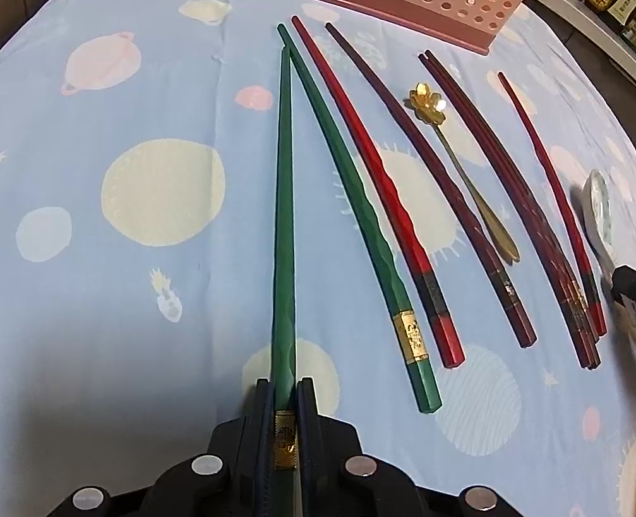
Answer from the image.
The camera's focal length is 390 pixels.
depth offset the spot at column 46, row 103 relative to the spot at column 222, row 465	78 mm.
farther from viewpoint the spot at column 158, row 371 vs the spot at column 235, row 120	The spot at column 235, row 120.
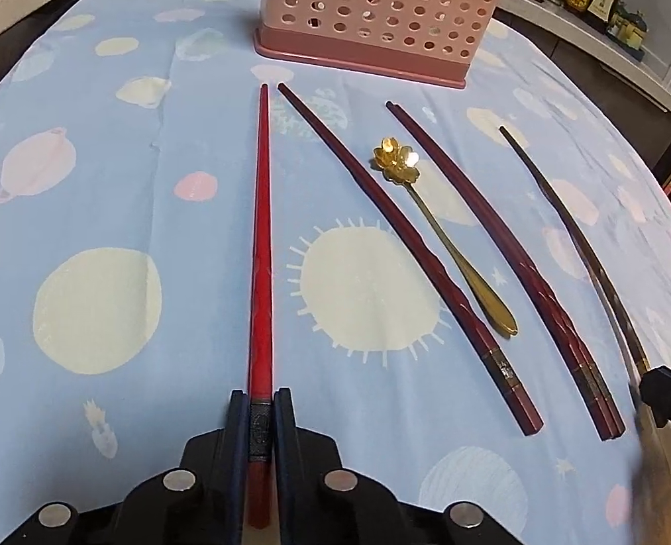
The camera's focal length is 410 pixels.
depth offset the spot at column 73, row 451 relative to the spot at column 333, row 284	-64 mm.
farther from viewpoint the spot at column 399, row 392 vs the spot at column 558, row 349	The spot at column 558, row 349.
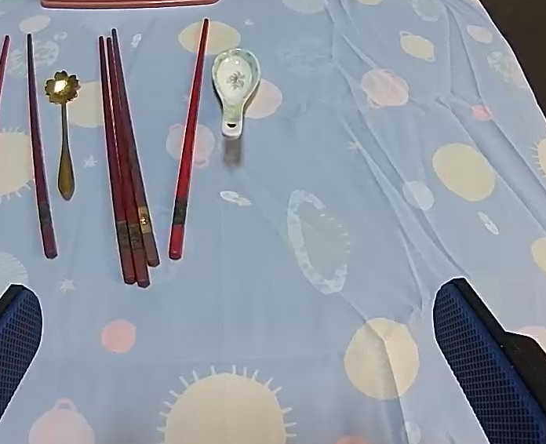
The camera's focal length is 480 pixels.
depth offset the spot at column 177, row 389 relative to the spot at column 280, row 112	-115 mm.
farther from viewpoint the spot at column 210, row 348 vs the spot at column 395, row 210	The spot at column 395, row 210.
